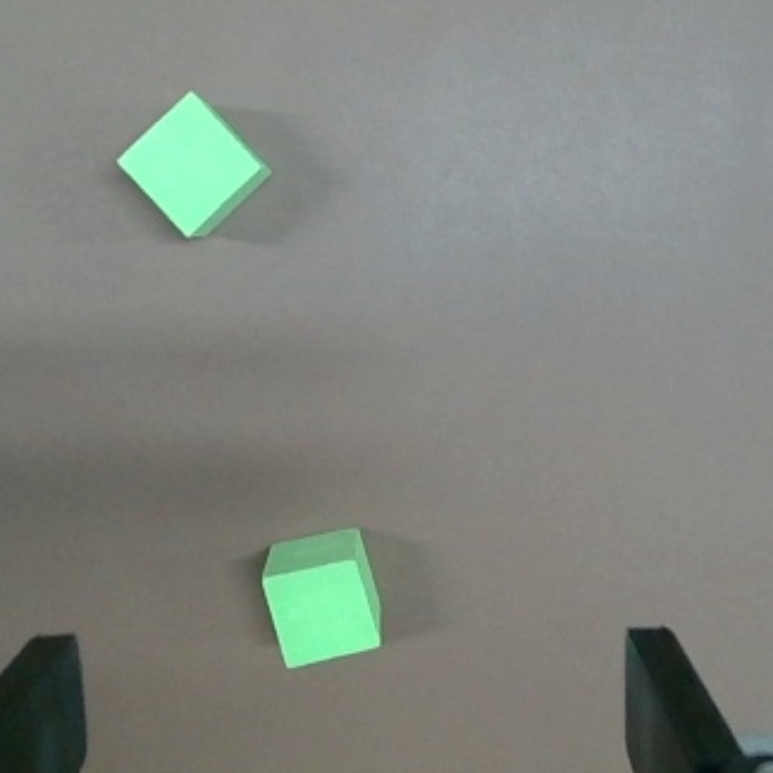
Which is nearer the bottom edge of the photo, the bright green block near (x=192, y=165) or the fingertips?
the fingertips
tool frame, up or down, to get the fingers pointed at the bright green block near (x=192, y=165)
up
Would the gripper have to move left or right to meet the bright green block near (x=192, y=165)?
left
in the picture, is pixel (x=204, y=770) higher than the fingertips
no
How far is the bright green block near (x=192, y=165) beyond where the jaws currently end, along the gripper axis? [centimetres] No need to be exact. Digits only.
38
